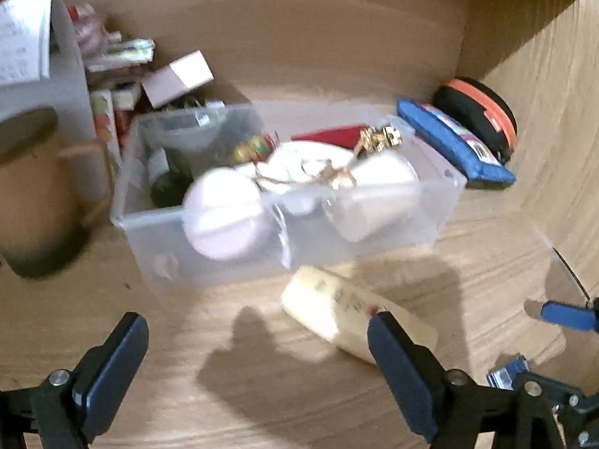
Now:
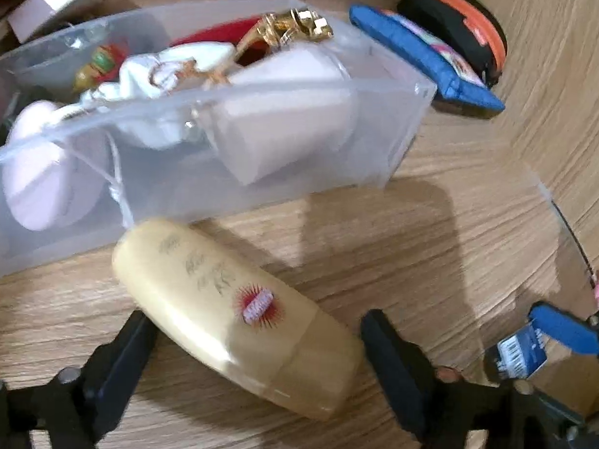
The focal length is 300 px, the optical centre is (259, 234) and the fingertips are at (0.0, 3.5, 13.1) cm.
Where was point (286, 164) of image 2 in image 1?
[377, 230]
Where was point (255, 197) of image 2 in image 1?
[355, 249]
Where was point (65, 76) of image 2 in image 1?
[196, 144]
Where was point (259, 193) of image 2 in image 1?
[358, 247]
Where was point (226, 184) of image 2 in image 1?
[334, 240]
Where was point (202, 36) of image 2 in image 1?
[319, 137]
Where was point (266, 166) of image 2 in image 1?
[369, 230]
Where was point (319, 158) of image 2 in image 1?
[394, 226]
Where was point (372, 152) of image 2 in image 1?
[426, 222]
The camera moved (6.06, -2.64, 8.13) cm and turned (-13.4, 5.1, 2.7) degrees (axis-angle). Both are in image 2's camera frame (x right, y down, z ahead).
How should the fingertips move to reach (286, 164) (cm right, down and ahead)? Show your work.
In image 1: (377, 230)
Lens distortion: too large to triangulate
Estimated depth ≈ 13.9 cm
Right of the camera ≈ 1.3 cm
Down from the camera ≈ -3.4 cm
Offset = (right, down, depth) − fingertips = (1.3, -3.4, 13.9) − (0.0, 3.5, 13.1) = (1.3, -6.9, 0.8) cm
Is that point where the fingertips would close? no
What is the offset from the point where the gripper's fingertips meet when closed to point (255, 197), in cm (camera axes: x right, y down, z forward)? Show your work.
In image 1: (355, 249)
Lens distortion: too large to triangulate
Estimated depth ≈ 15.5 cm
Right of the camera = (x − centre x) × depth / focal length = (255 − 259) × 15.5 / 300 = -0.2 cm
Down from the camera = (y − centre y) × depth / focal length = (197 − 234) × 15.5 / 300 = -1.9 cm
Offset = (right, down, depth) − fingertips = (-0.2, -1.9, 15.5) − (0.0, 3.5, 13.1) = (-0.2, -5.4, 2.4) cm
Is that point where the fingertips would close? no
